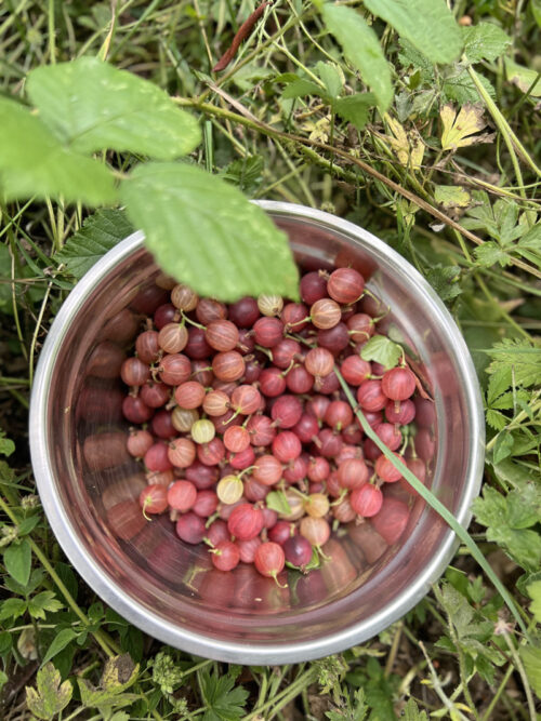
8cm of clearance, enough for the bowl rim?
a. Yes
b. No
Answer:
b
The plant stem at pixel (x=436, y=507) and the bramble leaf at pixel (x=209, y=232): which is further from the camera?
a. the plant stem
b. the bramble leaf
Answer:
a
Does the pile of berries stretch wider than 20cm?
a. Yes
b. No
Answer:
b
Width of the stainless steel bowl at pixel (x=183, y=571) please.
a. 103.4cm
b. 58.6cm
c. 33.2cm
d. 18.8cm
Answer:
d
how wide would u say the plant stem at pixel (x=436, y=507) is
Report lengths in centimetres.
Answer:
0.4cm
